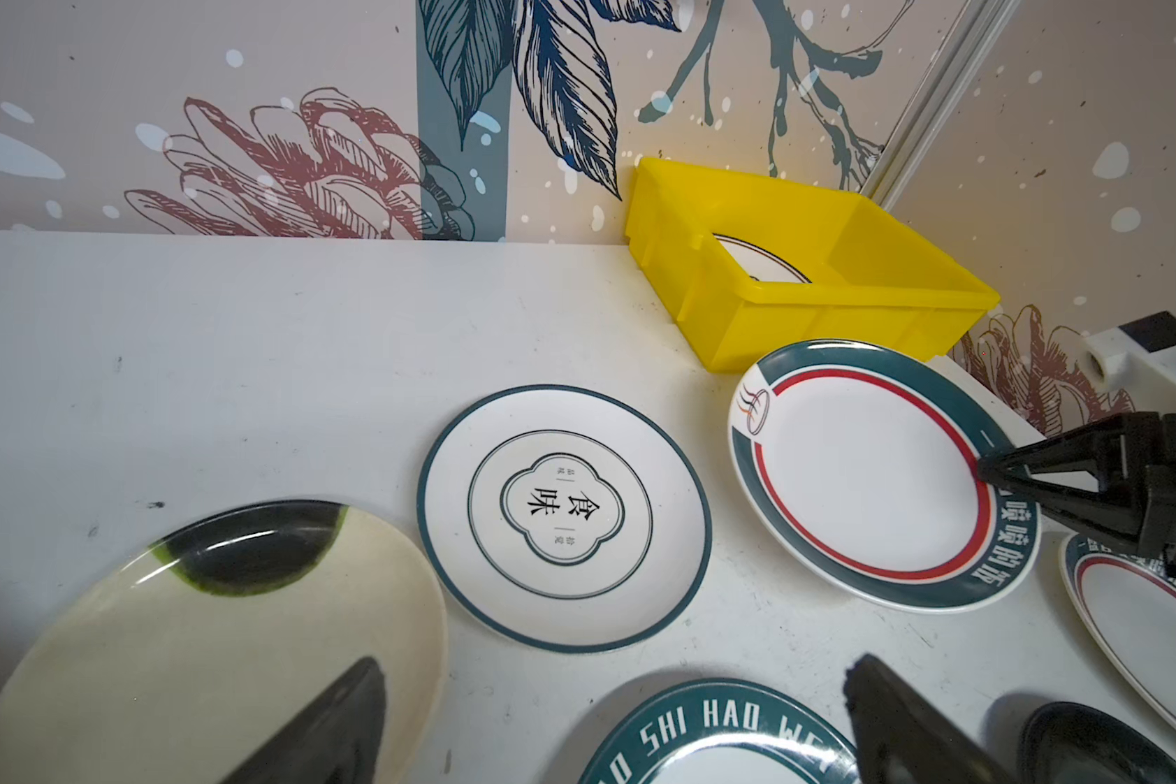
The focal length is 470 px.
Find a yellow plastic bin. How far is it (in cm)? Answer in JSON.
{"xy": [816, 320], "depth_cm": 43.8}
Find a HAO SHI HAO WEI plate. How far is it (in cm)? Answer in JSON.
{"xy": [708, 762], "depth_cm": 22.7}
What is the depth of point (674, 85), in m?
0.51
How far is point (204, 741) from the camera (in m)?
0.19
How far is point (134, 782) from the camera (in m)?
0.17
